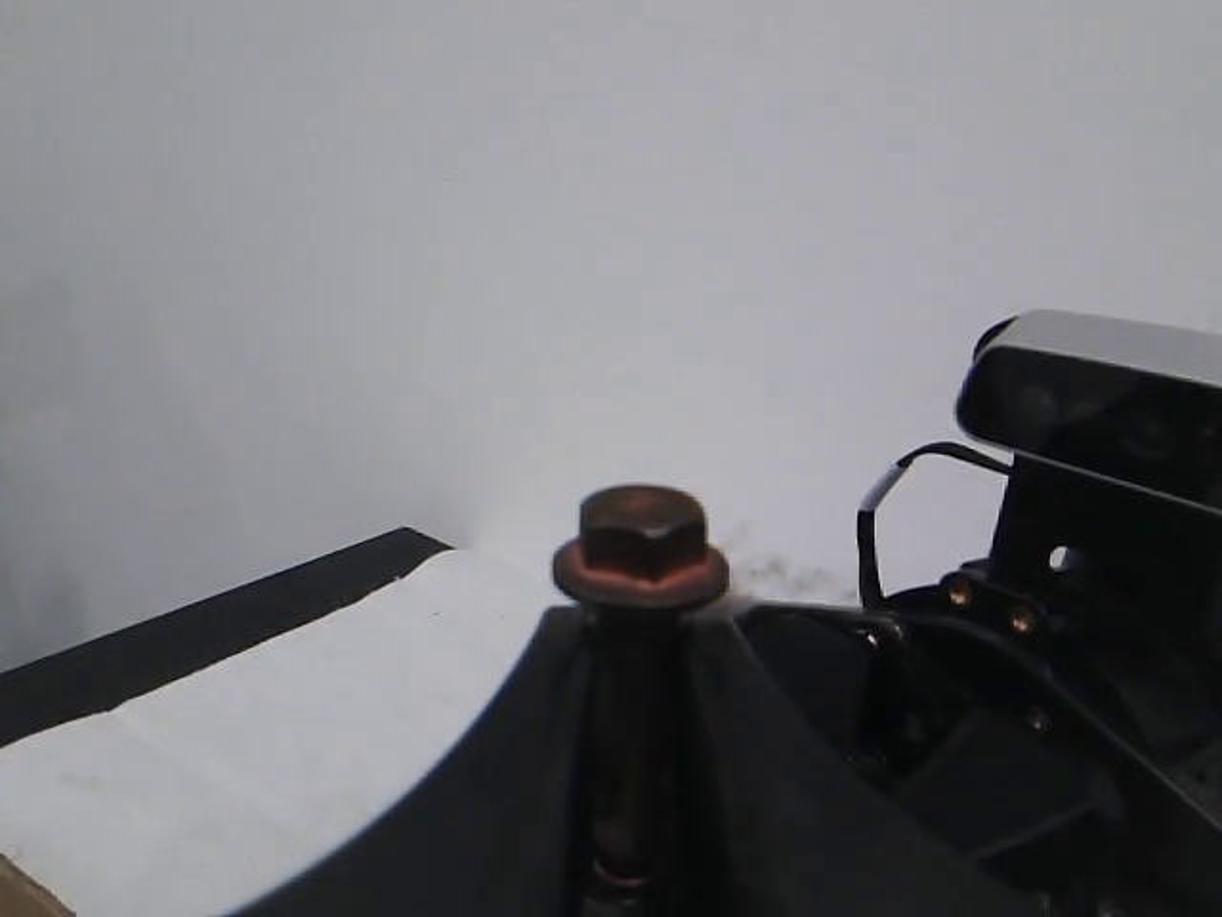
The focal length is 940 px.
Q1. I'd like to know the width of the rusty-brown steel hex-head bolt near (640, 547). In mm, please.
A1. 19 millimetres, roughly.

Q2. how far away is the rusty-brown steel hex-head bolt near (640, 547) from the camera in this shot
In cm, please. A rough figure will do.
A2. The depth is 11 centimetres.

